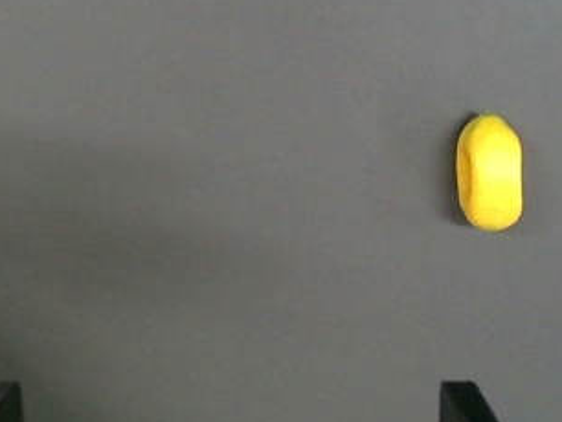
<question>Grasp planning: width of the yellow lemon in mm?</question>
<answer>44 mm</answer>
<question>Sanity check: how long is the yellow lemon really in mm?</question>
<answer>81 mm</answer>
